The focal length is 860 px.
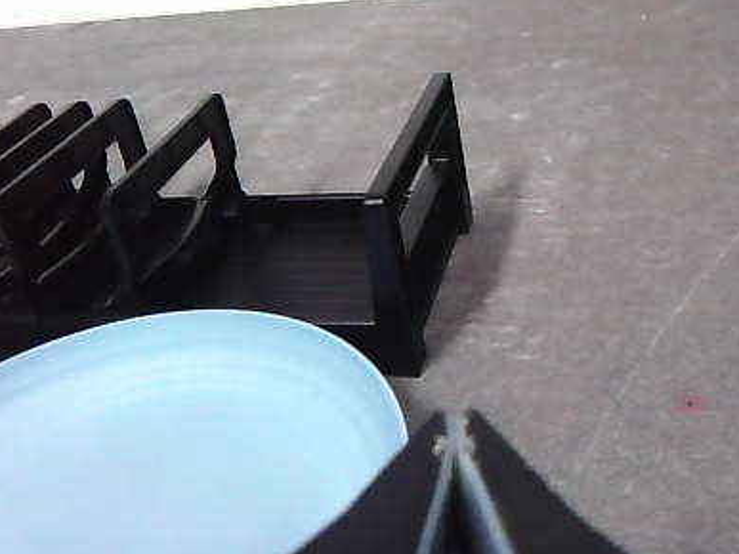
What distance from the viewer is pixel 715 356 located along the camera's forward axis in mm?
308

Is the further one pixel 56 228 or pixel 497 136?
pixel 497 136

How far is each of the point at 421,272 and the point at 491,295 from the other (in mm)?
37

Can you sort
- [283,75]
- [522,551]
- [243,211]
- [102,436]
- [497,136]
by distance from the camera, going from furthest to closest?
[283,75]
[497,136]
[243,211]
[102,436]
[522,551]

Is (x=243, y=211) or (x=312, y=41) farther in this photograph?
(x=312, y=41)

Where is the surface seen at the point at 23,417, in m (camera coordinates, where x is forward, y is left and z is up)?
(0.347, 0.131, -0.054)

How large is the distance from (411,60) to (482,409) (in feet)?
1.257

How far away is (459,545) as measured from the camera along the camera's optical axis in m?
0.115

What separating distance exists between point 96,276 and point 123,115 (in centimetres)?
8.0

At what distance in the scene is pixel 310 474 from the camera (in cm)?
30.1

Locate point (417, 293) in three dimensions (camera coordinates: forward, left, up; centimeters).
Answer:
(34.7, -1.9, -0.7)

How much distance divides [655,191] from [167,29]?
546 millimetres

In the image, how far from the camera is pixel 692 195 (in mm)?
403

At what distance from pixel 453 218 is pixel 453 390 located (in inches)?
4.26

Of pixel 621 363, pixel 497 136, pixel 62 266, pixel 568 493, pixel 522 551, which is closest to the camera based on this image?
pixel 522 551

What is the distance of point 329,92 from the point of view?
2.002ft

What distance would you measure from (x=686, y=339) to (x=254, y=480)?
0.550 feet

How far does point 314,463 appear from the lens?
0.304 metres

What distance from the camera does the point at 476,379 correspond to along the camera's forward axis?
32.7cm

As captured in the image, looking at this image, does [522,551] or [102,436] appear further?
[102,436]

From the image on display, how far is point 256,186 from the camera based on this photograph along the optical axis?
0.506 m

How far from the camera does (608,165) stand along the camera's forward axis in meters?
0.445

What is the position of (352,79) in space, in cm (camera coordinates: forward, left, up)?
(62.4, 1.2, 14.3)
